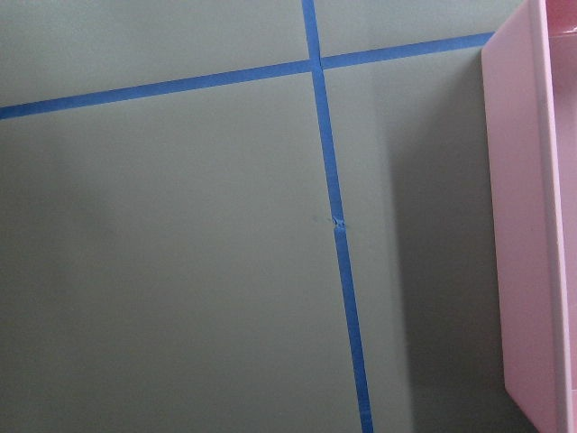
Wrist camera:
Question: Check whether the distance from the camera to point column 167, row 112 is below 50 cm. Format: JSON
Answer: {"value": true}

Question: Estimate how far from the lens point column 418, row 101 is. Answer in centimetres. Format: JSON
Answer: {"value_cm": 35.0}

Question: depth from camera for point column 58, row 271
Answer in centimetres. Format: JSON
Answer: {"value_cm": 36.5}

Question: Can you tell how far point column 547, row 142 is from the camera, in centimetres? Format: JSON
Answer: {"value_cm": 25.5}

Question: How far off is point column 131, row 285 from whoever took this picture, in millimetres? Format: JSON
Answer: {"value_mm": 364}

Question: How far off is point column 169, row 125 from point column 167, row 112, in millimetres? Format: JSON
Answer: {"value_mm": 11}

